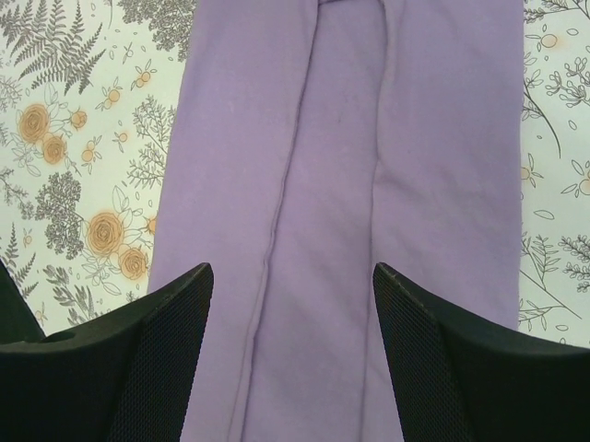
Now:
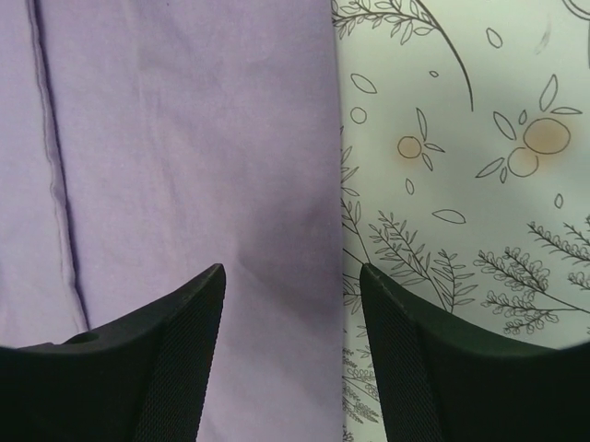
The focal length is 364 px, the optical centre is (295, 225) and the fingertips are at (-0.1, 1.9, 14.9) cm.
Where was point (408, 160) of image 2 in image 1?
[521, 180]
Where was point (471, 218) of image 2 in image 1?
[557, 216]
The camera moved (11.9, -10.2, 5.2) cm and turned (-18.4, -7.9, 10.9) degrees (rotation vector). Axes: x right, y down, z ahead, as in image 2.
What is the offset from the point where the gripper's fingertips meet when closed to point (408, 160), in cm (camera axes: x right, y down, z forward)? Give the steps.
Same point in image 1: (521, 180)
Lens distortion: small
Corrected for the turn = (521, 180) rotated by (18.4, 7.9, -10.9) degrees = (605, -22)
Disparity in x = 605 - 408 = 197 px
Pixels from centre = 605 - 295 = 310 px
Depth = (focal length · move right - pixels from centre · move ahead) / disparity = (364 · 11.9 - 310 · 5.2) / 197 = (4331.6 - 1612) / 197 = 2719.6 / 197 = 13.8 cm
Right of the camera = (x - centre x) · depth / focal length = (408 - 295) · 13.8 / 364 = 4.3 cm
Down from the camera = (y - centre y) · depth / focal length = (160 - 225) · 13.8 / 364 = -2.5 cm
Offset = (right, down, depth) - fingertips = (4.3, -2.5, 13.8) - (-0.1, 1.9, 14.9) = (4.4, -4.4, -1.1) cm
Between the fingers? no
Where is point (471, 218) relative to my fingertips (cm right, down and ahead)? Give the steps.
Same point in image 1: (557, 216)
Lens distortion: small
Corrected for the turn = (557, 216) rotated by (18.4, 7.9, -10.9) degrees = (652, 16)
Disparity in y = 16 - 218 = -202 px
Pixels from centre = 16 - 225 = -209 px
Depth = (focal length · move down - pixels from centre · move ahead) / disparity = (364 · (-10.2) - (-209) · 5.2) / (-202) = (-3712.8 - (-1086.8)) / (-202) = -2626 / (-202) = 13.0 cm
Right of the camera = (x - centre x) · depth / focal length = (471 - 295) · 13.0 / 364 = 6.3 cm
Down from the camera = (y - centre y) · depth / focal length = (218 - 225) · 13.0 / 364 = -0.2 cm
Offset = (right, down, depth) - fingertips = (6.3, -0.2, 13.0) - (-0.1, 1.9, 14.9) = (6.4, -2.1, -1.9) cm
Between the fingers? no
